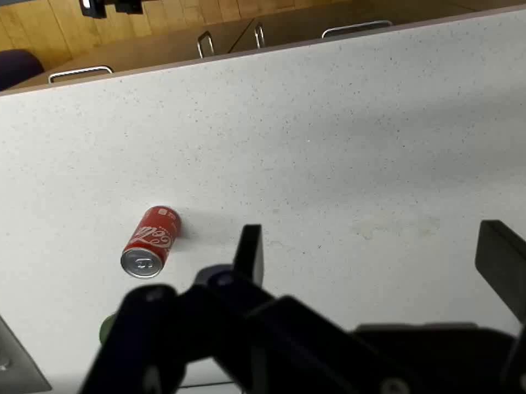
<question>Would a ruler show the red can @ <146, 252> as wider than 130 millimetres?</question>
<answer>no</answer>
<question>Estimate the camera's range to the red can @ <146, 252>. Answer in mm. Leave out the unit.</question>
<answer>525</answer>
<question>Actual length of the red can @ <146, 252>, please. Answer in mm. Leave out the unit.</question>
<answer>110</answer>
